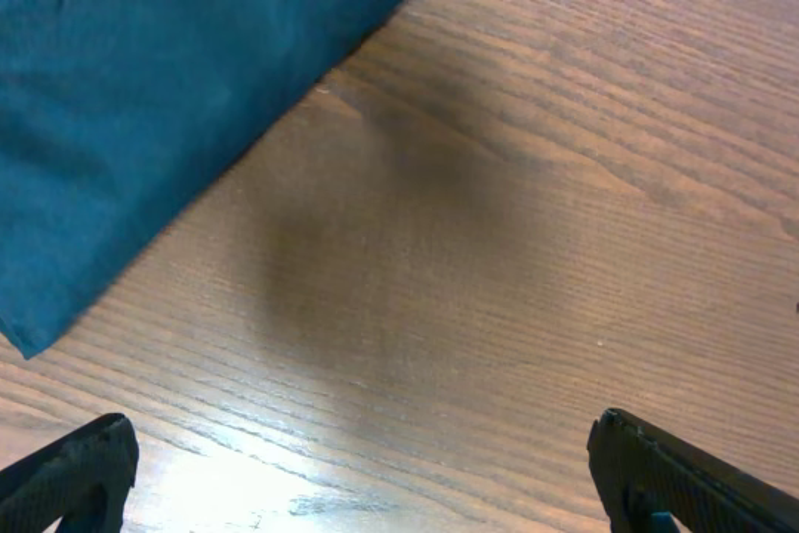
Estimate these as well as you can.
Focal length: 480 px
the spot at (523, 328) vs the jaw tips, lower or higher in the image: Higher.
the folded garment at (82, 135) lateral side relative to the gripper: Left.
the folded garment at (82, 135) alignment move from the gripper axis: Left: 0.12 metres, up: 0.03 metres.
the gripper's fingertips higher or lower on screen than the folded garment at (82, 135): Lower.
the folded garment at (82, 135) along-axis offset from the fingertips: 0.14 metres.
